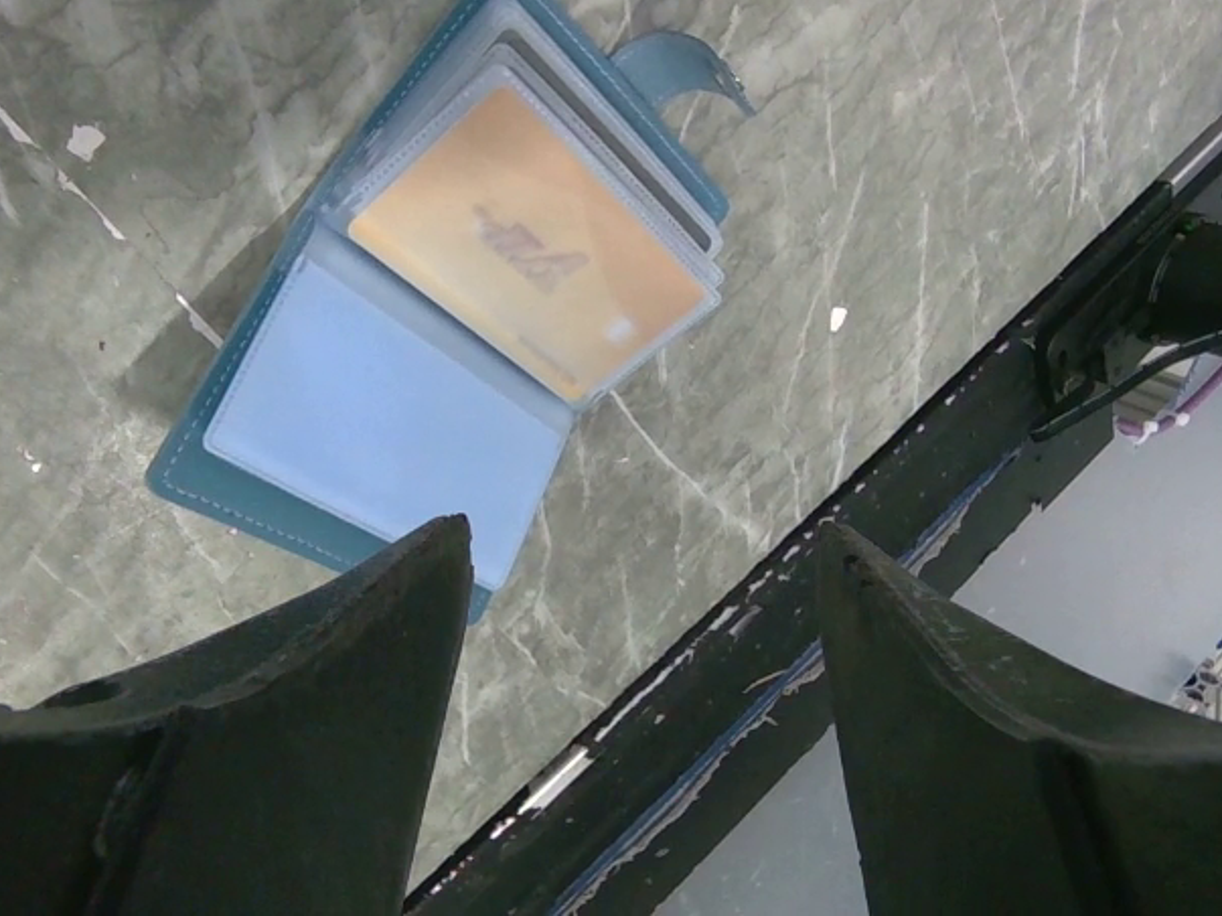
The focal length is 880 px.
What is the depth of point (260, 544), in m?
0.242
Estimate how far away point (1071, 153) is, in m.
0.387
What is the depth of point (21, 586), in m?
0.211
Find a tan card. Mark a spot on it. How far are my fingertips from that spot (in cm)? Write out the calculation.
Where the fingertips would meet: at (640, 538), depth ~ 14.9 cm
Tan card: at (497, 225), depth ~ 22.3 cm
Forward = object depth - fingertip depth = 22.3 - 14.9 = 7.4 cm
Right of the fingertips ~ -4.0 cm
Down from the fingertips ~ -7.1 cm
Distance = sqrt(forward**2 + right**2 + down**2) = sqrt(7.4**2 + (-4.0)**2 + (-7.1)**2) = 11.0 cm
